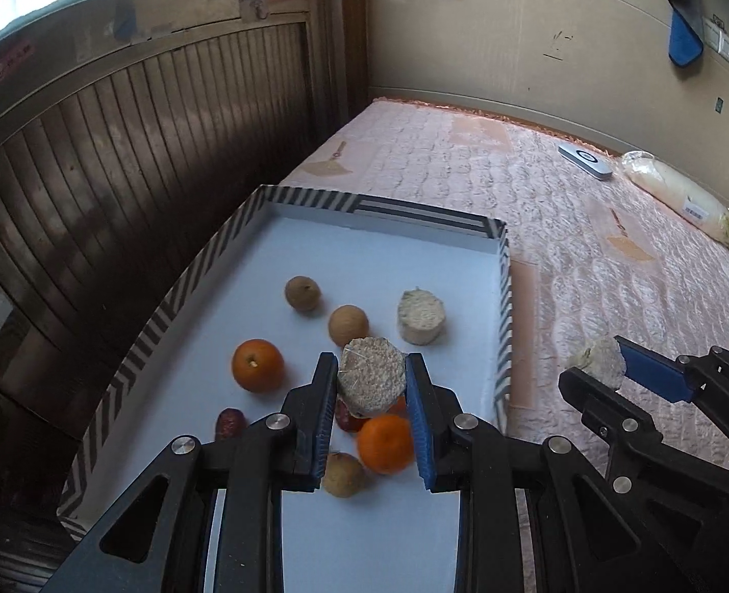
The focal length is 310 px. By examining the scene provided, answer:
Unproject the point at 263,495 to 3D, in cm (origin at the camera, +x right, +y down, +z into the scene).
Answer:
(-2.1, 4.1, 5.3)

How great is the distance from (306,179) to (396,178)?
10.5cm

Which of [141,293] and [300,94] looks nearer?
[141,293]

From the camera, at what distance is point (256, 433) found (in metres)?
0.073

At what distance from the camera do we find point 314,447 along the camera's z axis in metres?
0.073

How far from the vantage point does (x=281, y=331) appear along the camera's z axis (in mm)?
214

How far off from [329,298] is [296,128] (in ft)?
1.540

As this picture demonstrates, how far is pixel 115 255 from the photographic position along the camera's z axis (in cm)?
25.6

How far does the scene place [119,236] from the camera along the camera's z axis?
256mm

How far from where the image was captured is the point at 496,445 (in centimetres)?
6.8

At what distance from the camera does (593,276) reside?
244mm

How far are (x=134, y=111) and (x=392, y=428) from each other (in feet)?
1.213

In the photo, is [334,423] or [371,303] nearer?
[334,423]

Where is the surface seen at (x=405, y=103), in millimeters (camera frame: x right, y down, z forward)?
(82, -386, 545)

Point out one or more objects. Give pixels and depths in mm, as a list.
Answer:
- pale crumbly chunk (372, 374): 113 mm
- striped tray (179, 287): 200 mm
- dark red date (229, 423): 155 mm

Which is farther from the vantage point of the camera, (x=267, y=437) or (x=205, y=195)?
(x=205, y=195)

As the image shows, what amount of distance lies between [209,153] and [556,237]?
43.6 cm

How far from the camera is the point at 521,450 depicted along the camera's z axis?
0.223ft
